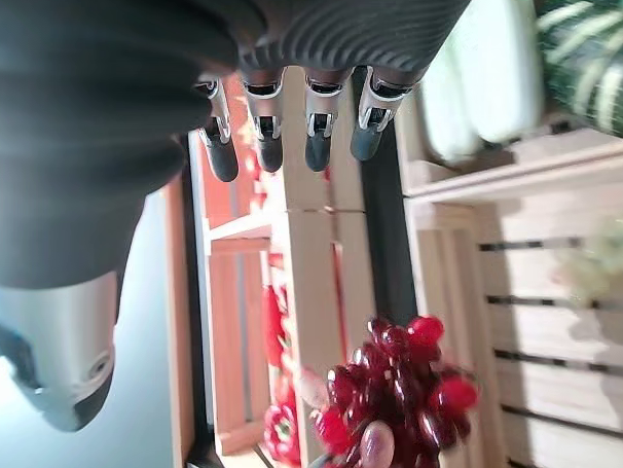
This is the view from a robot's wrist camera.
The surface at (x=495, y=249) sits 0.468 meters from the camera.
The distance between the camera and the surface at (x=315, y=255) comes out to 0.386 meters.
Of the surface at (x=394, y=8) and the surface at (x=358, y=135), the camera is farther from the surface at (x=358, y=135).
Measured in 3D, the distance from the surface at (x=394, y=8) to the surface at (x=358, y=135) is 0.092 meters.
